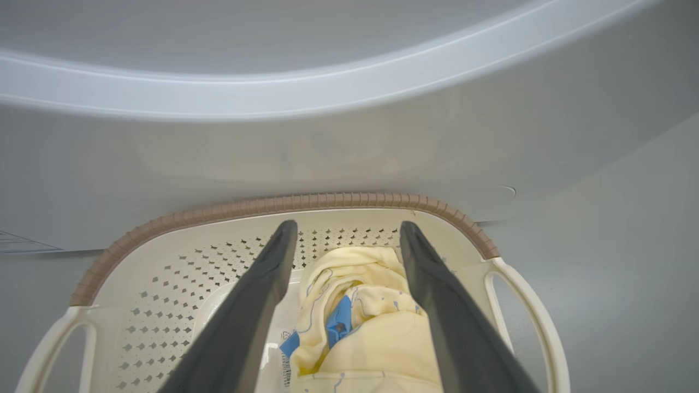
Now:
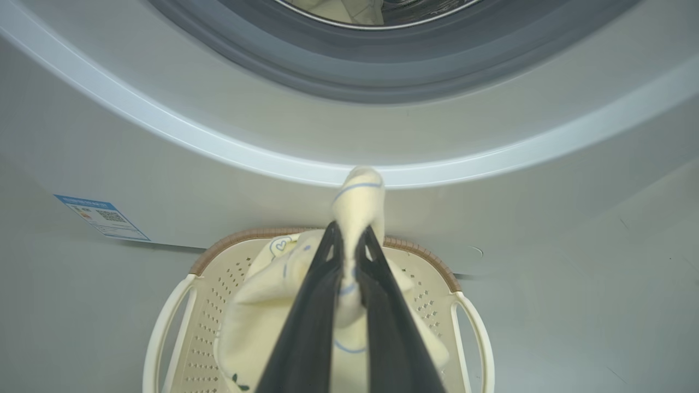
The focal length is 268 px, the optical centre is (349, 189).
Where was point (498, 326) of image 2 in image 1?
[532, 273]
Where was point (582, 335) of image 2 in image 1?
[629, 267]
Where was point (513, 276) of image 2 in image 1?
[543, 210]
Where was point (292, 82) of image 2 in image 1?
out of view
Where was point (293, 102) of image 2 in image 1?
out of view
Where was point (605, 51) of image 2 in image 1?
out of view
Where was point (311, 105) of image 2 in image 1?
out of view
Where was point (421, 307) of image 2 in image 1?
hidden
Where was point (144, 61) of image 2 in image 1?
out of view
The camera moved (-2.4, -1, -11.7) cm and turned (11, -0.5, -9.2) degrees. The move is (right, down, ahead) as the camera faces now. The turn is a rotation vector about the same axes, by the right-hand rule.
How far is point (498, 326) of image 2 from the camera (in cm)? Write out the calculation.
Same point in image 1: (532, 273)
Lens distortion: small
With the camera's turn undone = (532, 273) rotated by (-11, 0.5, 9.2) degrees = (532, 367)
Parallax in y = 367 − 326 = 41 px
Pixels from centre = 367 − 189 = 178 px
Depth = (focal length × move down − pixels from centre × move ahead) ÷ parallax = (268 × (-1) − 178 × (-11.7)) ÷ 41 = (-268 − (-2082.6)) ÷ 41 = 1814.6 ÷ 41 = 44.3 cm
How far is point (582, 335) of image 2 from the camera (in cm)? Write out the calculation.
Same point in image 1: (629, 267)
Lens distortion: too large to triangulate
Depth ≈ 46.3 cm
